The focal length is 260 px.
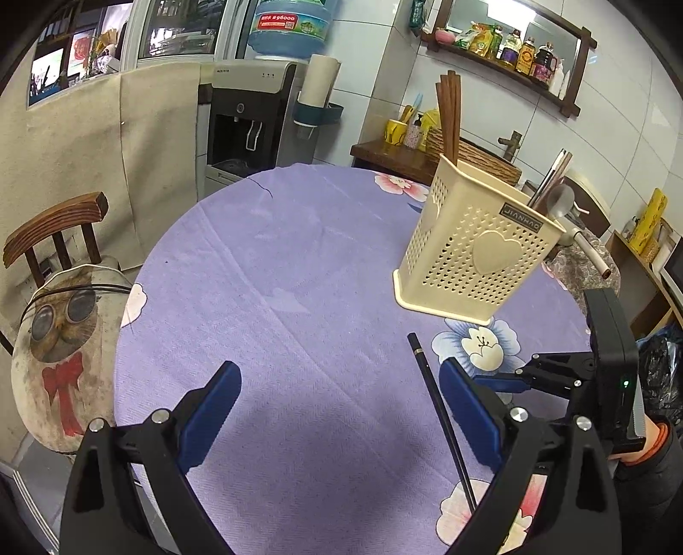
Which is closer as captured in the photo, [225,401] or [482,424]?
[482,424]

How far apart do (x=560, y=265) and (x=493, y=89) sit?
0.821m

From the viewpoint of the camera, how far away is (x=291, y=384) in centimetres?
19.0

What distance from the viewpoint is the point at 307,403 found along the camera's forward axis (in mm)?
182

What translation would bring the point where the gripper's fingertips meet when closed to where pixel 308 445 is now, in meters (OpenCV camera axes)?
(-0.022, 0.075, 0.028)

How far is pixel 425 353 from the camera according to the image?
24.3cm

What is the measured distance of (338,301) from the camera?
264 mm

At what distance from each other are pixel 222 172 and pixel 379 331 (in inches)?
34.27

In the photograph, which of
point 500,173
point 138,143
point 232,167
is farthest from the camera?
point 232,167

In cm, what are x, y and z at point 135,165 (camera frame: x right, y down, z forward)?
(-64.6, -38.6, 56.2)

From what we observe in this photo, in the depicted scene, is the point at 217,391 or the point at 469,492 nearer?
the point at 217,391

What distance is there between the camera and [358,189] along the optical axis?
0.476 metres

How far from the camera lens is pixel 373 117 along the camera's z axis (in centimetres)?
83.6

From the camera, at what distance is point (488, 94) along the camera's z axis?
0.790 m

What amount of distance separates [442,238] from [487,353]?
148 mm

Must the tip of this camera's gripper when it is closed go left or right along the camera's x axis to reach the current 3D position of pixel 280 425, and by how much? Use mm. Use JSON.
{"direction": "left", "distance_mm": 42}

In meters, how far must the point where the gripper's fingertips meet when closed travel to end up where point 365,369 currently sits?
0.094

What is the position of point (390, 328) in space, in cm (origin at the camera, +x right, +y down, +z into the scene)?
(4.9, 4.0, 25.5)

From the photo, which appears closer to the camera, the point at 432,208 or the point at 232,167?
the point at 432,208

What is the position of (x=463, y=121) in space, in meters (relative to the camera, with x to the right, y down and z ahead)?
(0.565, -0.768, 0.928)

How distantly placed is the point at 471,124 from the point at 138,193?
1372 millimetres

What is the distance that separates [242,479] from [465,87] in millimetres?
1397

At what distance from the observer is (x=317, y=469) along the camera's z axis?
0.147 meters

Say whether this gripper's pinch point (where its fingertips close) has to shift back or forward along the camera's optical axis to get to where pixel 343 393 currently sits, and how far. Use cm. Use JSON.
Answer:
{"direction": "forward", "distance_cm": 6.4}

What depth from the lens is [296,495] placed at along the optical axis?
0.130m

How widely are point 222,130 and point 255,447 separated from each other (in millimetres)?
965

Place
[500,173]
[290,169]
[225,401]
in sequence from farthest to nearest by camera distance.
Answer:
[500,173] → [290,169] → [225,401]
